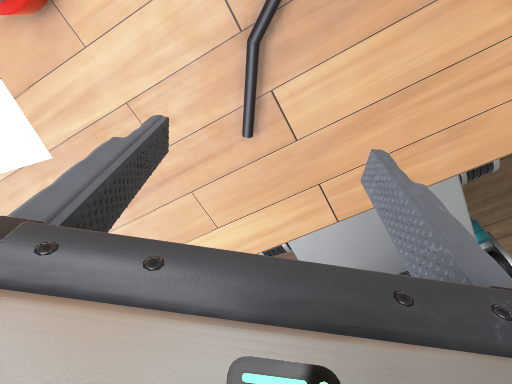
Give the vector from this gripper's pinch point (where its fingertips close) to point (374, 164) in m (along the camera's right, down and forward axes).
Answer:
(0.064, 0.010, -0.012)

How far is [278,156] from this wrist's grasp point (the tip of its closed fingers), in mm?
267

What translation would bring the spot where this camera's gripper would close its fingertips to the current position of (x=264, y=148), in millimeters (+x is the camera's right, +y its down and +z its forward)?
(4, -37, 259)

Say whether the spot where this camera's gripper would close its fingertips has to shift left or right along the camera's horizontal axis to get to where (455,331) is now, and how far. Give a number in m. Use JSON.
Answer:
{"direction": "right", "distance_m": 0.035}

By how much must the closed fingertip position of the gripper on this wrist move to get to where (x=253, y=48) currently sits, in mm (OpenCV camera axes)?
(-11, -146, 176)

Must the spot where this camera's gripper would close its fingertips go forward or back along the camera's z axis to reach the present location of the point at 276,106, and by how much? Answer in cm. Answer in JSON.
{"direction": "forward", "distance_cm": 22.8}

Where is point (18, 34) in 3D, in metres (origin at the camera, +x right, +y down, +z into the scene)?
(-0.301, -0.200, 0.402)

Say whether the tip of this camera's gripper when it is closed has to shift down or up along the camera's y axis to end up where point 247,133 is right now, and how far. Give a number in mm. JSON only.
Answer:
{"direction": "up", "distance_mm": 54}

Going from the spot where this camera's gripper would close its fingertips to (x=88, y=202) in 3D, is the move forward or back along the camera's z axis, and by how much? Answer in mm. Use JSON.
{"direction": "back", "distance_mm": 96}

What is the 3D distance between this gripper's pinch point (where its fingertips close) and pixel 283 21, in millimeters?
253

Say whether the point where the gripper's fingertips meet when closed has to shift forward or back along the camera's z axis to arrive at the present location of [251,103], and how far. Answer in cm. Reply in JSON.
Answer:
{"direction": "forward", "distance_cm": 21.1}

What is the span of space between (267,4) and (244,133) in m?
0.157

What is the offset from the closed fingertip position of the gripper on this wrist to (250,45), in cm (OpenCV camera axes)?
(-1.5, -14.9, 17.5)

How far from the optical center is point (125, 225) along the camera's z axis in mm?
545

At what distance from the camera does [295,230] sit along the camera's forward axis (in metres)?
0.536

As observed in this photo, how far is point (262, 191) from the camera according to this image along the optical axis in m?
0.501

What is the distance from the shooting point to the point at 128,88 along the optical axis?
0.430 m

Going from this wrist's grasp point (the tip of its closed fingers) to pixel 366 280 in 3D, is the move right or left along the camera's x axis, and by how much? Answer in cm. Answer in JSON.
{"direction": "right", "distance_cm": 1.9}
